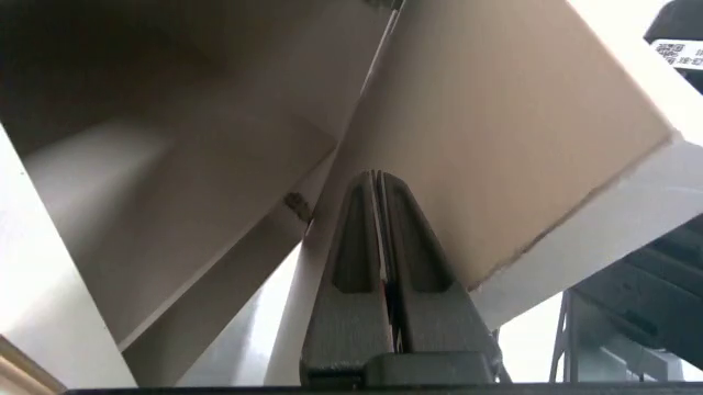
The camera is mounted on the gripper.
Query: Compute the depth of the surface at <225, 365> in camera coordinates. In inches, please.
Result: about 28.9 in
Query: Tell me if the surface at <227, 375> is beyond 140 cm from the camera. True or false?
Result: false
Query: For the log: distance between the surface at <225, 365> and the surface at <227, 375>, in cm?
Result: about 2.0 cm
